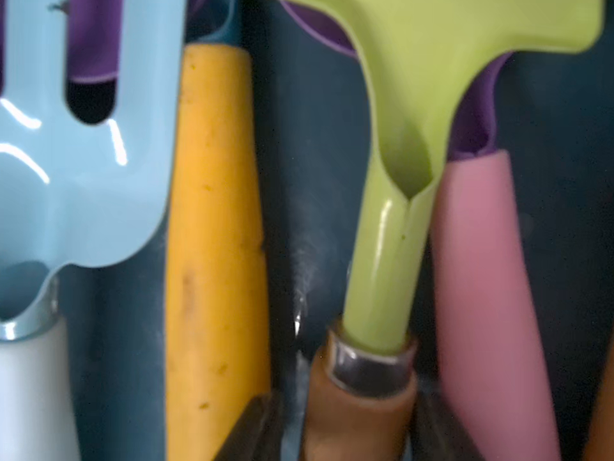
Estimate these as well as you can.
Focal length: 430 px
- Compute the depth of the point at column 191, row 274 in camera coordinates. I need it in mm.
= 96
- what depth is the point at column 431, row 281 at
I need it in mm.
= 105
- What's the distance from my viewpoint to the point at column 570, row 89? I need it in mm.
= 91
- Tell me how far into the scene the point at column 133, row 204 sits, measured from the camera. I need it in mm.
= 98
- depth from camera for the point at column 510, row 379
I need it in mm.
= 88
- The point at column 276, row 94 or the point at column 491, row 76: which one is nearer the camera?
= point at column 491, row 76
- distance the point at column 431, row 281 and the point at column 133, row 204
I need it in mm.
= 71
